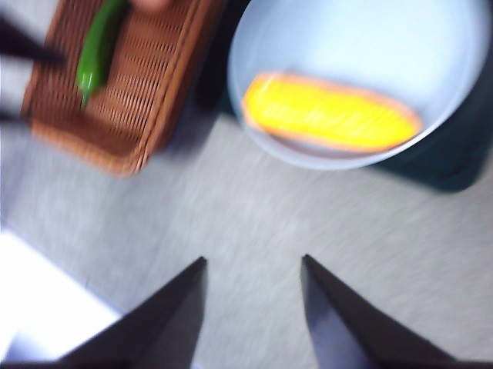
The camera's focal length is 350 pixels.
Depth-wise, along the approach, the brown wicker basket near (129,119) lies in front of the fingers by 28.4 cm.
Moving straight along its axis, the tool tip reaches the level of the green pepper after 30.6 cm.
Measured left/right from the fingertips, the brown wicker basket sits 13.8 cm to the left.
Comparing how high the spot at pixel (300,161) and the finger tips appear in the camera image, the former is higher.
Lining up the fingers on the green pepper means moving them 17.2 cm to the left and 6.4 cm up.
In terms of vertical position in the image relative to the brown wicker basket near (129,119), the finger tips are further down.
